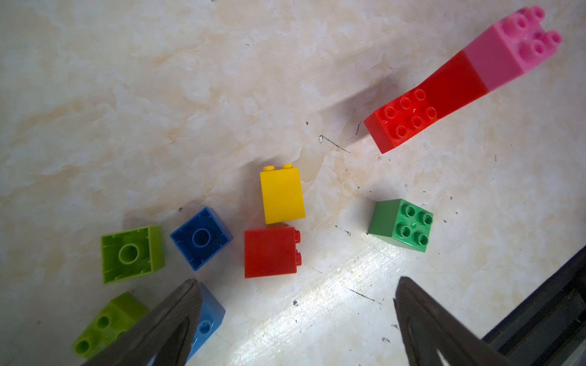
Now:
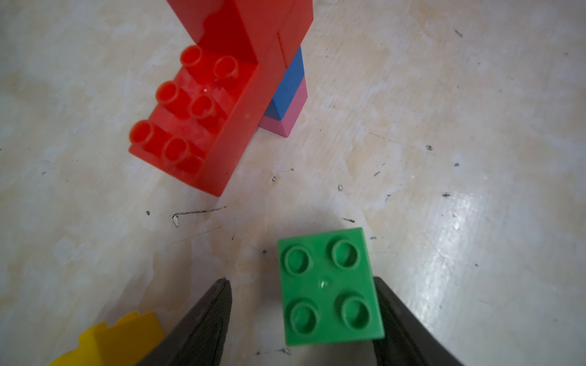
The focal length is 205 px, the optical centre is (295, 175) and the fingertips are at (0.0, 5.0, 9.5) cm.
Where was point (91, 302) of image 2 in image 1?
[259, 146]
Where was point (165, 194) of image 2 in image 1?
[320, 120]
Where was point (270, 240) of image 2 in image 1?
[364, 184]
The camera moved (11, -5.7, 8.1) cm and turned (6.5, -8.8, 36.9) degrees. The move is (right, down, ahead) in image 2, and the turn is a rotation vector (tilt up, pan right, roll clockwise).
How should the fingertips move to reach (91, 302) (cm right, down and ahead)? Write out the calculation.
In image 1: (259, 146)
Lens distortion: small
Corrected for the turn = (259, 146) rotated by (-6.5, 8.8, -36.9) degrees = (286, 185)
Shift in x = 286 - 91 = 195 px
Pixels from centre = 286 - 295 = -9 px
Depth = (focal length * move right - pixels from centre * move ahead) / shift = (205 * 11 - (-9) * 8.1) / 195 = (2255 - (-72.9)) / 195 = 2327.9 / 195 = 11.9 cm
Right of the camera ~ -11.8 cm
Down from the camera ~ 6.9 cm
Offset = (right, down, depth) - fingertips = (-11.8, 6.9, 11.9) - (0.0, 5.0, 9.5) = (-11.8, 1.9, 2.4) cm
Between the fingers? no
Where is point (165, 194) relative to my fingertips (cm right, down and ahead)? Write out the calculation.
In image 1: (320, 120)
Lens distortion: small
Corrected for the turn = (320, 120) rotated by (-6.5, 8.8, -36.9) degrees = (319, 128)
Shift in x = 319 - 165 = 154 px
Pixels from centre = 319 - 295 = 24 px
Depth = (focal length * move right - pixels from centre * move ahead) / shift = (205 * 11 - 24 * 8.1) / 154 = (2255 - 194.4) / 154 = 2060.6 / 154 = 13.4 cm
Right of the camera = (x - centre x) * depth / focal length = (165 - 295) * 13.4 / 205 = -8.5 cm
Down from the camera = (y - centre y) * depth / focal length = (194 - 175) * 13.4 / 205 = 1.2 cm
Offset = (right, down, depth) - fingertips = (-8.5, 1.2, 13.4) - (0.0, 5.0, 9.5) = (-8.5, -3.8, 3.9) cm
Between the fingers? no
